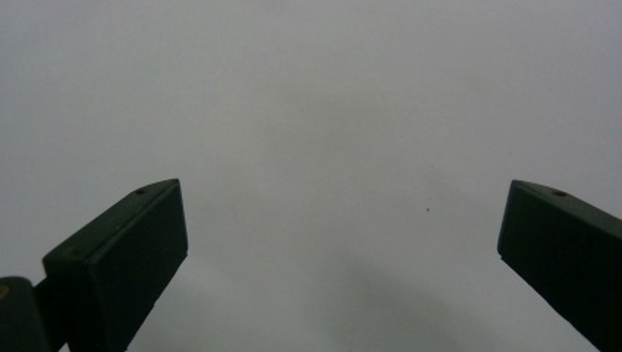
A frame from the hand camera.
<question>Quick one: depth of the point at <492, 115>, in centimetres?</question>
<answer>That's 18.5 cm.</answer>
<question>Quick one: depth of the point at <487, 285>, in centimetres?</question>
<answer>That's 14.6 cm.</answer>
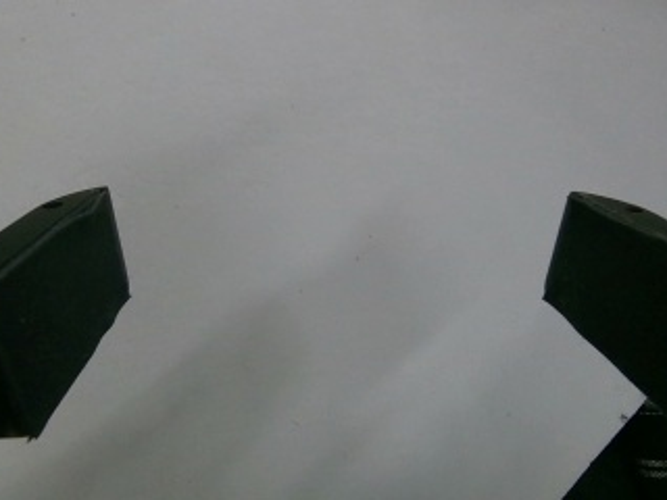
<question>Quick one: depth of the point at <269, 323>, in centimetres?</question>
<answer>That's 14.8 cm.</answer>
<question>Quick one: depth of the point at <374, 51>, in centimetres?</question>
<answer>That's 20.9 cm.</answer>
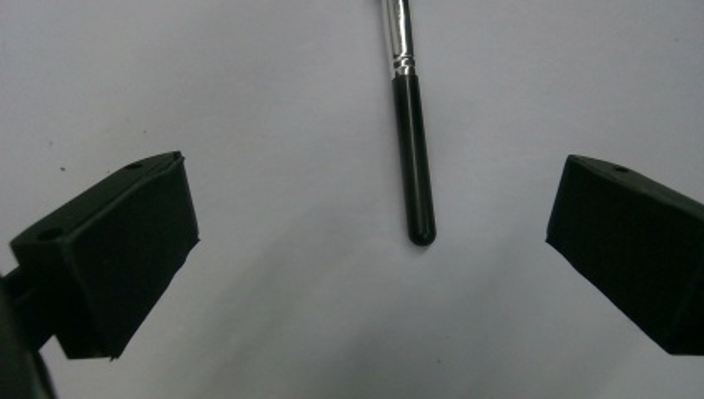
<question>Quick one: depth of the point at <646, 376>, in centimetres?</question>
<answer>That's 15.1 cm.</answer>
<question>Quick one: depth of the point at <475, 113>, in centimetres?</question>
<answer>That's 16.8 cm.</answer>
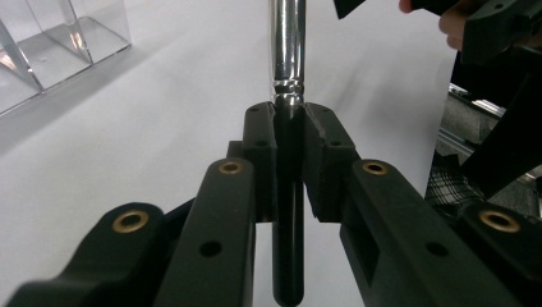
<question>Quick one: depth of the point at <460, 181>, in centimetres?</question>
<answer>That's 32.0 cm.</answer>
<question>Quick one: depth of the point at <416, 24>, in centimetres?</question>
<answer>That's 41.0 cm.</answer>
